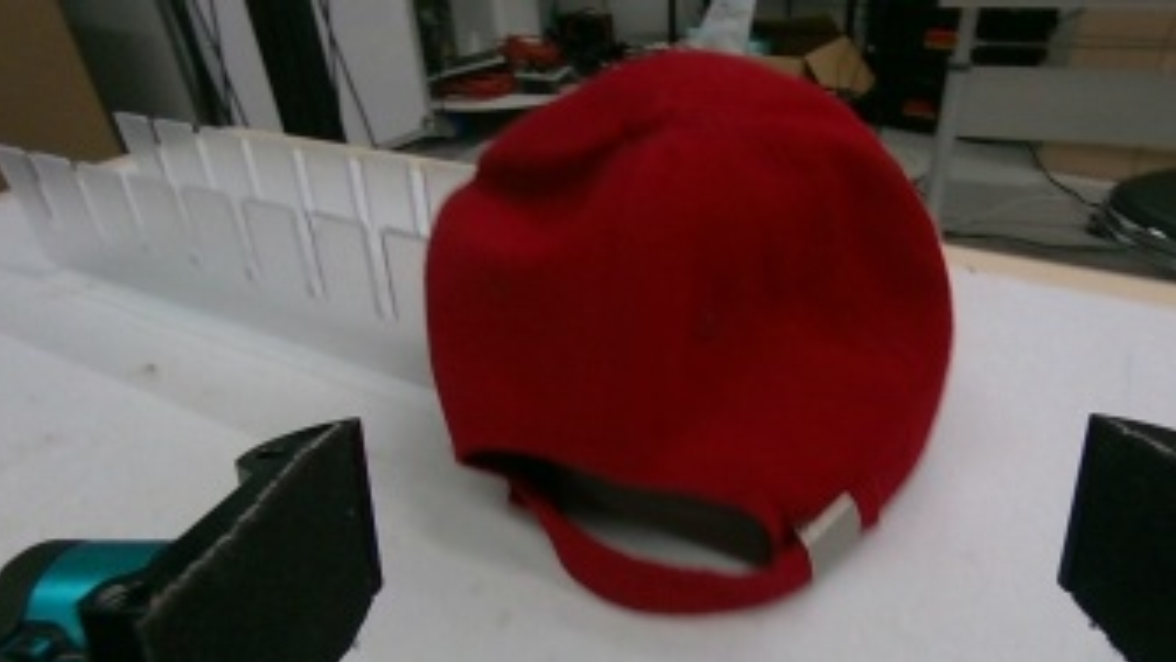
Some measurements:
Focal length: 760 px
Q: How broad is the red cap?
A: ~17.8 centimetres
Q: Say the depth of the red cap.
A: ~19.5 centimetres
